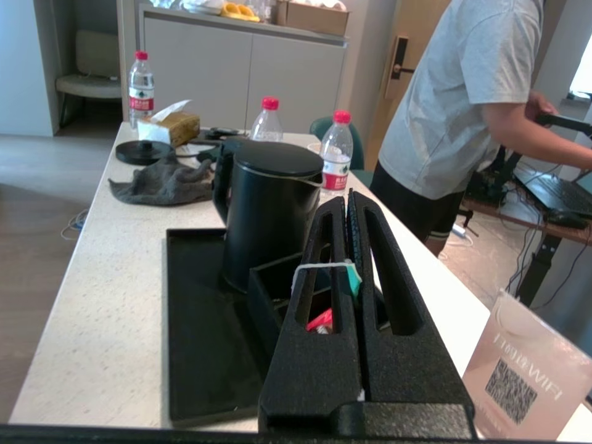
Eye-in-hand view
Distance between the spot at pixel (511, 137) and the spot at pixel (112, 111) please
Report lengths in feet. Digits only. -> 14
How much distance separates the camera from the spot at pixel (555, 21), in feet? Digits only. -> 8
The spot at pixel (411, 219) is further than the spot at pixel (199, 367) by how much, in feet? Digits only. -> 3
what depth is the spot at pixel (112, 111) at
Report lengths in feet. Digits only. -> 14
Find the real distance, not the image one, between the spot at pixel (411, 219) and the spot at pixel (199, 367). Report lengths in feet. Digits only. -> 3
